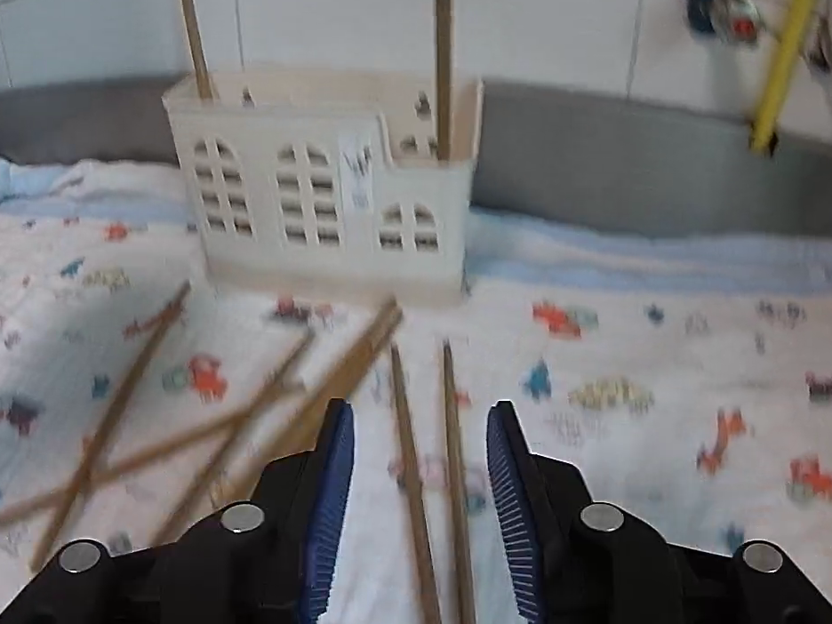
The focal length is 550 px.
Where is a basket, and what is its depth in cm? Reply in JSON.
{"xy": [320, 186], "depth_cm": 31.8}
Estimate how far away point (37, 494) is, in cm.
23.7
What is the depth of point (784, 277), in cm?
39.7
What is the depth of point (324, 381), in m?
0.31
